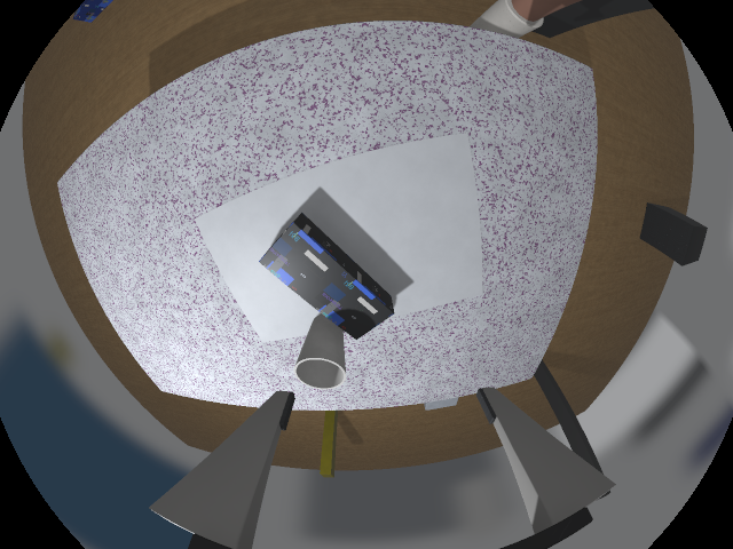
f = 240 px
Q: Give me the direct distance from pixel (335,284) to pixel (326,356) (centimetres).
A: 12.3 centimeters
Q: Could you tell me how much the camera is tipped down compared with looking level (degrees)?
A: 61 deg
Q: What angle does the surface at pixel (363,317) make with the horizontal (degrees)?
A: 0 deg
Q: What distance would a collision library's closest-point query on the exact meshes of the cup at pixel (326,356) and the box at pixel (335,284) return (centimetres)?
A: 1.6 centimeters
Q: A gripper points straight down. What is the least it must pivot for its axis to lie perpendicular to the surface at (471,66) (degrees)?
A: 0 deg
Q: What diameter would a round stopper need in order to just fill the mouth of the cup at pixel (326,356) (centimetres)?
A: 8.6 centimeters
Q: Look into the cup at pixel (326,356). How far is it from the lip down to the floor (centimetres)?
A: 13.5 centimeters
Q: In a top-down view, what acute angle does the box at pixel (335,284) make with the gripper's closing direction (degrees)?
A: 47 deg
